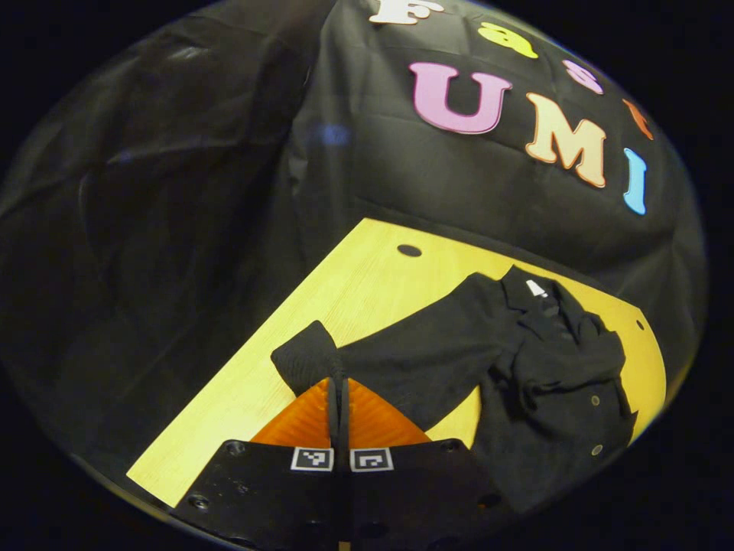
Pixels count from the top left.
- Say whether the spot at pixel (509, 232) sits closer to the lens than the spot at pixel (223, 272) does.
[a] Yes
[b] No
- [b]
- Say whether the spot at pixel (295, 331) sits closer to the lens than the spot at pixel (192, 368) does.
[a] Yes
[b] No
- [a]
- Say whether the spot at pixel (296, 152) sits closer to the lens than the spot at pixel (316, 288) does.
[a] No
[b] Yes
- [a]
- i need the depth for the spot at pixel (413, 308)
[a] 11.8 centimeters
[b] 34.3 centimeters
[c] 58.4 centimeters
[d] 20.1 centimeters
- [b]
